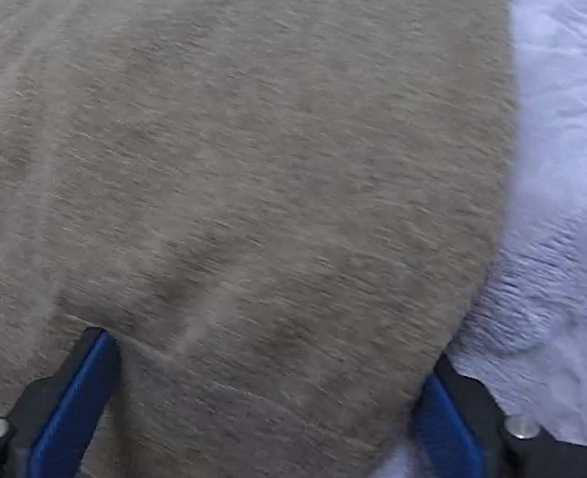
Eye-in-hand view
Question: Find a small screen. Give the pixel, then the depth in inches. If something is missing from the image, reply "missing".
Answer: missing

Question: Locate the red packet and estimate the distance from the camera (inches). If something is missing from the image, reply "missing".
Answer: missing

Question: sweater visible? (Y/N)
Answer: Y.

